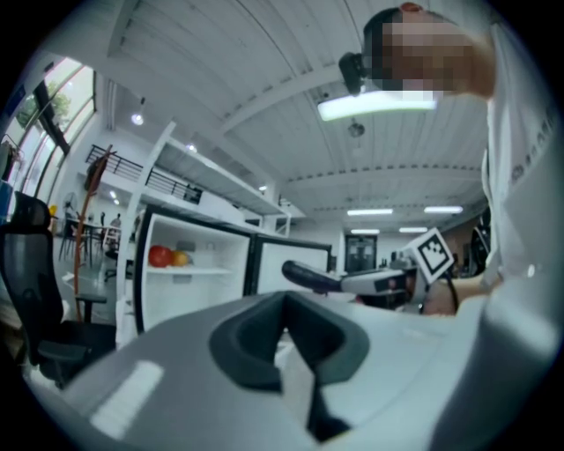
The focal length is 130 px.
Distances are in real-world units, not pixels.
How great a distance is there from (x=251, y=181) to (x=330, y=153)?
359.7 centimetres

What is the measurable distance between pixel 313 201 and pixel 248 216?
2201mm

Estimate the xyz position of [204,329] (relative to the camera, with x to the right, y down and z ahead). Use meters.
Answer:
(-0.034, 0.045, 0.043)

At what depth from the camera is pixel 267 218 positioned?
2554 mm

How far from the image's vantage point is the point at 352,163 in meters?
2.161

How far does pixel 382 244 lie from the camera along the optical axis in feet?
16.160

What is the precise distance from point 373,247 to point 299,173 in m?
4.691

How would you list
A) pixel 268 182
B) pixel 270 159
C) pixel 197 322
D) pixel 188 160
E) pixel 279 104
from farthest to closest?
1. pixel 268 182
2. pixel 270 159
3. pixel 279 104
4. pixel 188 160
5. pixel 197 322

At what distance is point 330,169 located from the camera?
247.1 centimetres

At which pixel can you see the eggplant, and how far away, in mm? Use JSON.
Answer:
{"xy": [308, 276], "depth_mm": 231}

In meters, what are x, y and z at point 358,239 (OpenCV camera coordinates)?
(3.267, 0.614, 5.334)

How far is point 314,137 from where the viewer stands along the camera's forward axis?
1779 millimetres

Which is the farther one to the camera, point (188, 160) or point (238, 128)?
point (238, 128)

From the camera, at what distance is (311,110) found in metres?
1.338

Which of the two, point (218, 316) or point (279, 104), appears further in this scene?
point (279, 104)

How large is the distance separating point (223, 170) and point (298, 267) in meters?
1.230

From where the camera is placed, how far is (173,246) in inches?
18.29

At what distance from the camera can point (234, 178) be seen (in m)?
1.270
